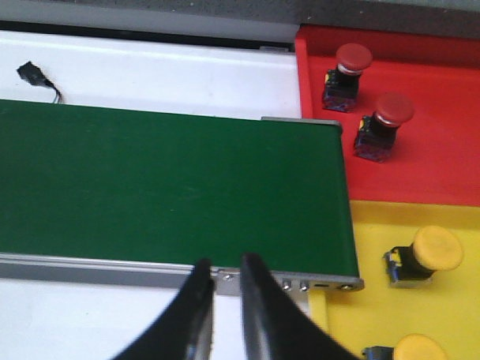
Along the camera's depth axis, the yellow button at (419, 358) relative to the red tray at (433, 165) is closer.
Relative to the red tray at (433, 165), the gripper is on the left.
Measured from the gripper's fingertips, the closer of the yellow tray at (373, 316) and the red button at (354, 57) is the yellow tray.
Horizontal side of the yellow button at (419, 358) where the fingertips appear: left
